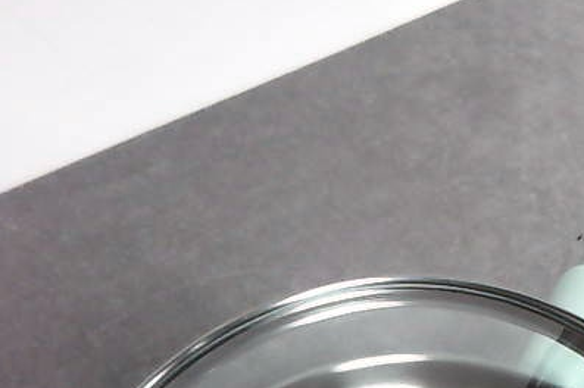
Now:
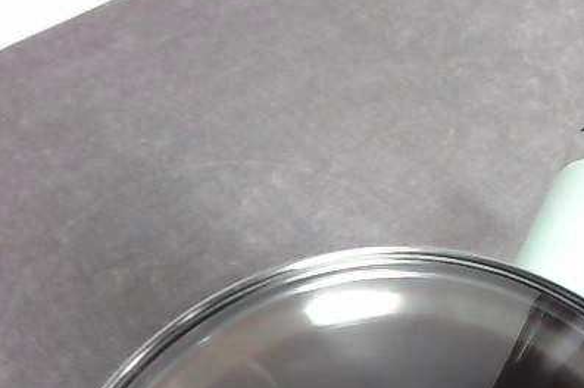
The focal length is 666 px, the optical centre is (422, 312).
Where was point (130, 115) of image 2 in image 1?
[162, 230]
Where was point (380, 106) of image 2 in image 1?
[391, 219]
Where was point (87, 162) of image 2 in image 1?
[121, 272]
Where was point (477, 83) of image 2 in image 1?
[479, 198]
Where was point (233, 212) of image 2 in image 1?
hidden
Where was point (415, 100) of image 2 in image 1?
[423, 214]
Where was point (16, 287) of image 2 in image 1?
out of view
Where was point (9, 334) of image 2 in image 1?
out of view
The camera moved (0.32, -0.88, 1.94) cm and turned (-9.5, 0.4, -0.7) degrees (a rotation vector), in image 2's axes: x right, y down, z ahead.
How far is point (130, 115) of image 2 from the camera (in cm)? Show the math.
In image 1: (162, 230)
Lens distortion: small
Without the rotation = (162, 230) rotated by (9.5, -0.4, 0.7) degrees = (149, 111)
Shift in x = 149 - 130 = 19 px
Pixels from centre = 149 - 422 = -273 px
Depth = (focal length * move right - pixels from centre * move ahead) / shift = (666 * 0.32 - (-273) * 1.94) / 19 = (213.12 - (-529.62)) / 19 = 742.74 / 19 = 39.1 cm
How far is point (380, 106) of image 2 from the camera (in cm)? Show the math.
In image 1: (391, 219)
Lens distortion: small
Without the rotation = (391, 219) rotated by (9.5, -0.4, 0.7) degrees = (387, 102)
Shift in x = 387 - 380 = 7 px, too small to triangulate
Estimated depth: about 41.9 cm
